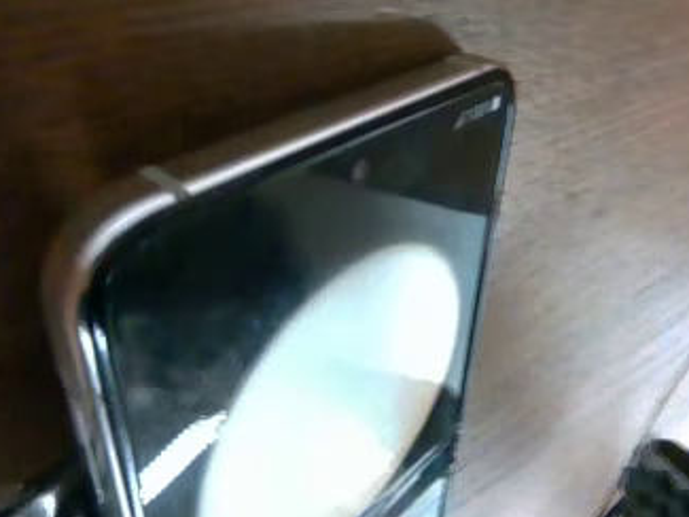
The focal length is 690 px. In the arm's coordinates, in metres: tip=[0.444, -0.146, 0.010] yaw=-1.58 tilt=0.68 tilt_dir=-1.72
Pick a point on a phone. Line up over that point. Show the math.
Phone: pixel (263, 282)
Where the gripper would land: (353, 430)
Offset right in the image ~ -0.012 m
Offset up in the image ~ 0.034 m
Image right, in the arm's axes = (cos(yaw), sin(yaw)) = (cos(-1.58), sin(-1.58)) = (-0.009, -1.000)
Image up, in the arm's axes = (-sin(yaw), cos(yaw)) = (1.000, -0.009)
Move = offset right * image right + offset up * image up = -0.012 * (-0.009, -1.000) + 0.034 * (1.000, -0.009) = (0.034, 0.012) m
Target = tip + move = (0.444, -0.146) + (0.034, 0.012) = (0.478, -0.134) m
Distance to move = sqrt(0.034**2 + 0.012**2) = 0.036 m
Lined up before moving (within 0.02 m)? 0.036 >= 0.02, so no
